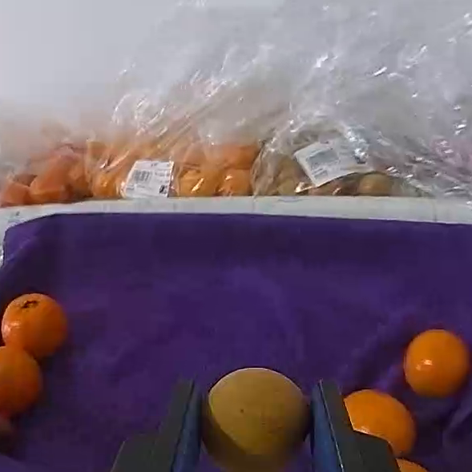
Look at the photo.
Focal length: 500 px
[request] Which way, right or left, should the view swing so the shot moves off the yellow-green fruit at 256,412 and onto the small orange at 439,361?
[A] left
[B] right
[reply] B
[request] To shrink the gap between the small orange at 439,361 and the yellow-green fruit at 256,412, which way in the picture should the small orange at 439,361 be slid, left or right?
[A] right
[B] left
[reply] B
